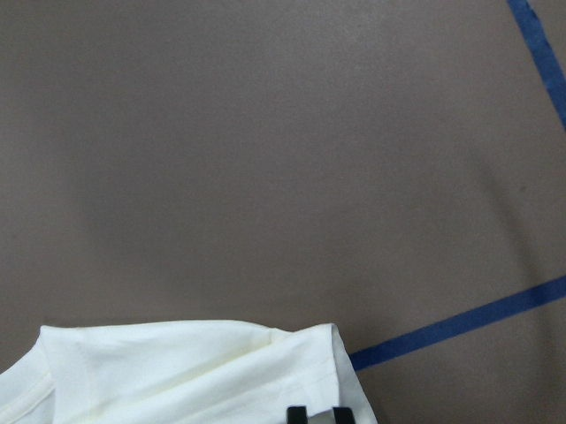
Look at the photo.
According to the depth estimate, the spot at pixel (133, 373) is twenty-three centimetres from the camera.
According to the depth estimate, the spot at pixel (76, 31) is twenty-four centimetres from the camera.
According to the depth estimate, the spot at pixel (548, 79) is twenty centimetres from the camera.
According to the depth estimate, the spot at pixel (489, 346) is twenty-one centimetres from the camera.
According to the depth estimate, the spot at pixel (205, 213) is twenty-three centimetres from the camera.
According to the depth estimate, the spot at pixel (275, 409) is twenty-one centimetres from the camera.
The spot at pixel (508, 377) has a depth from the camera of twenty-one centimetres.
